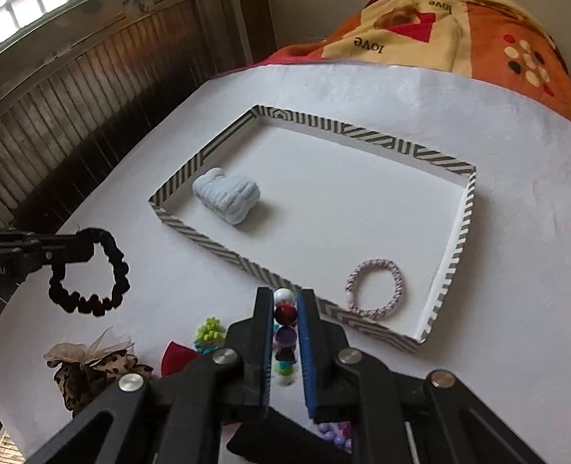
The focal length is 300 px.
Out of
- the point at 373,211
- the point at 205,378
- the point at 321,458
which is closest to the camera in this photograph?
the point at 205,378

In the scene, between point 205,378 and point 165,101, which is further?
point 165,101

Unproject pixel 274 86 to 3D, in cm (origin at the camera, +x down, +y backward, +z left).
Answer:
(-24.5, -47.0, 1.8)

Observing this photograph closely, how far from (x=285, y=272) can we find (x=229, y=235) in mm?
82

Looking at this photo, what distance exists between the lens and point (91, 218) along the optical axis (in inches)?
15.21

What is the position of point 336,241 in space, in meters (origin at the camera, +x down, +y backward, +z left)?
(0.010, -0.309, -0.053)

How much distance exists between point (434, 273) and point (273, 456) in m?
0.22

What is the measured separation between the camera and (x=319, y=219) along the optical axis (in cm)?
32.9

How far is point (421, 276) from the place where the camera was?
270 mm

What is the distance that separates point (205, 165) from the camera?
394 mm

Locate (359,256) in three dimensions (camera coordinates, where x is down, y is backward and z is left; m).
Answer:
(0.025, -0.295, -0.074)

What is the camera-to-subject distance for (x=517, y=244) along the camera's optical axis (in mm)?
269

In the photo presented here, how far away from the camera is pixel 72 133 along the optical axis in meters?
0.44

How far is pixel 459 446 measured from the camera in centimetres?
4.2

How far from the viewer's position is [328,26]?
68.6cm

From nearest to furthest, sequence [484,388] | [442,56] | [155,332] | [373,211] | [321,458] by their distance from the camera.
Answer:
[321,458] < [484,388] < [155,332] < [373,211] < [442,56]

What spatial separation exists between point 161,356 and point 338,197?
10.11 inches

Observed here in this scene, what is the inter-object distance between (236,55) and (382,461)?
0.91 metres

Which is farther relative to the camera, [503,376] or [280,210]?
[280,210]

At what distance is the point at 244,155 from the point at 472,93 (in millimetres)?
357

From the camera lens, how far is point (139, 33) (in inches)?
18.60

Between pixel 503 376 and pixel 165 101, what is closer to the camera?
pixel 503 376

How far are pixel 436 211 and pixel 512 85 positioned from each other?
279 mm
